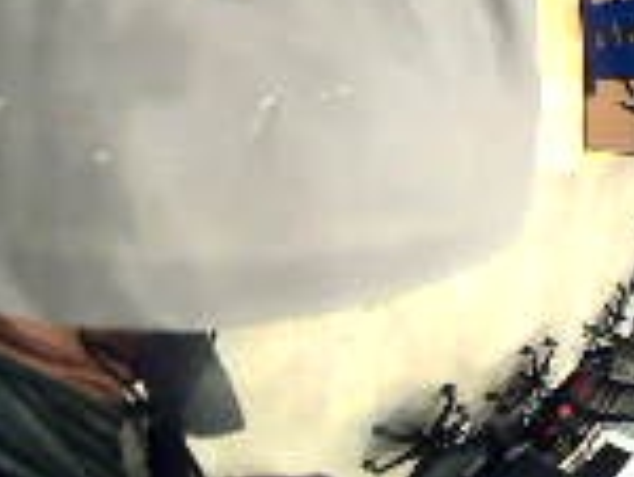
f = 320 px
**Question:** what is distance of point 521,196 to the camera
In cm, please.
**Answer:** 31.1 centimeters

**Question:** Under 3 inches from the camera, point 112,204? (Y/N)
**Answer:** N

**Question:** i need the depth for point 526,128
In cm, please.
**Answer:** 28.5 centimeters

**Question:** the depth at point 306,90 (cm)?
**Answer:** 18.3 centimeters

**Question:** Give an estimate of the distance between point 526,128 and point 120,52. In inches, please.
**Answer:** 14.0 inches

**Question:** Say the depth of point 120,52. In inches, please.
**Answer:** 5.3 inches

